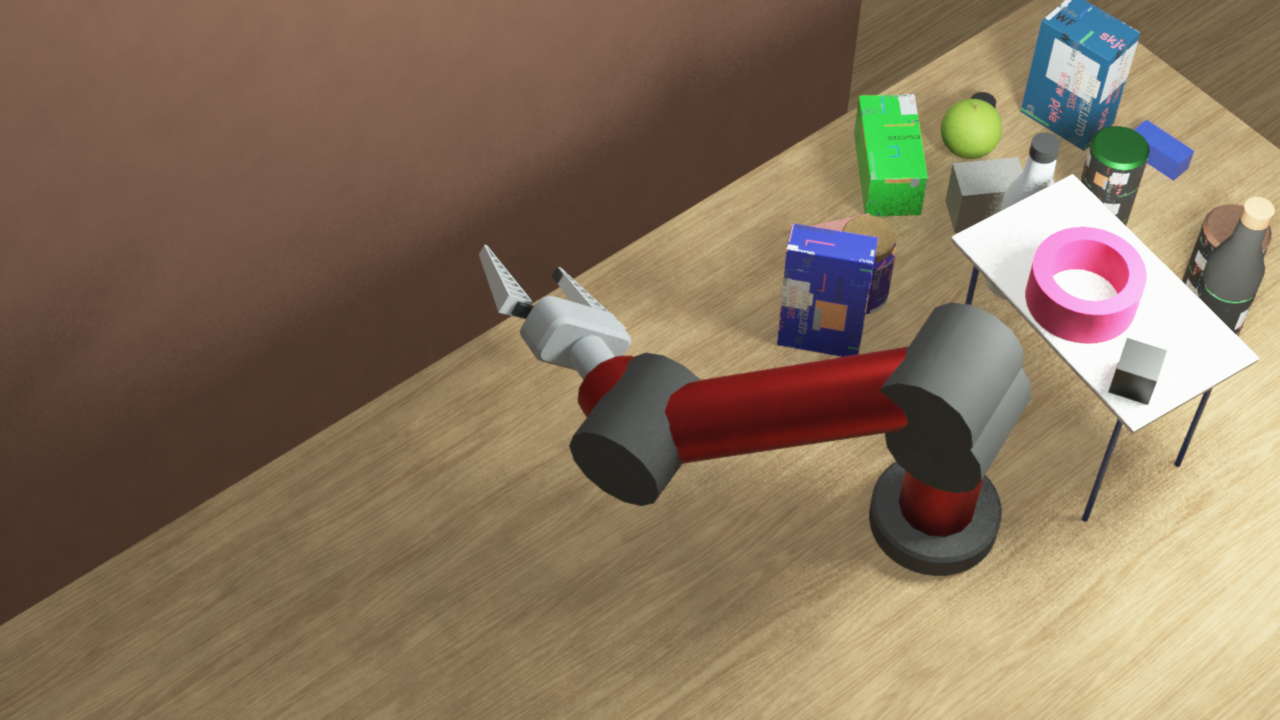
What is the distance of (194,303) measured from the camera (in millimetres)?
2374

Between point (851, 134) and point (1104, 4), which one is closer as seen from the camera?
point (851, 134)

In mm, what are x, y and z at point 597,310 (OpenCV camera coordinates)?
(-44, -52, 2009)

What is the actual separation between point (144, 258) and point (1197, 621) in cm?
124.8

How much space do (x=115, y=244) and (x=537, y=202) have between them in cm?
67.9

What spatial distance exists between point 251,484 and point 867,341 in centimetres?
69.3

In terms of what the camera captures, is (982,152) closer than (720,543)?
No

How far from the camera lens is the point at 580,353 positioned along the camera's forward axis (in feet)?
6.405

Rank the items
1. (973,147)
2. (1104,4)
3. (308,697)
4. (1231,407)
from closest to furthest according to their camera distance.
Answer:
(308,697), (1231,407), (973,147), (1104,4)

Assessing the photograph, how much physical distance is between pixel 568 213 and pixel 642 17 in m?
0.334

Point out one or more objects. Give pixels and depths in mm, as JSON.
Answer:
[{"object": "block", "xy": [1165, 151], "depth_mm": 2281}]

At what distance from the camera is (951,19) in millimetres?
3379

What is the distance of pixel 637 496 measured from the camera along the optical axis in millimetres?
1873

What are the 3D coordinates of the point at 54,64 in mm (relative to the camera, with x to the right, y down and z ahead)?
(-602, -304, 1980)

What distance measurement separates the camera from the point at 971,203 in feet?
7.239

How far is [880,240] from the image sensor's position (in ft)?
6.889

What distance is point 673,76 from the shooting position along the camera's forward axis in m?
2.717

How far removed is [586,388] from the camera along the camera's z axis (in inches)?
74.98
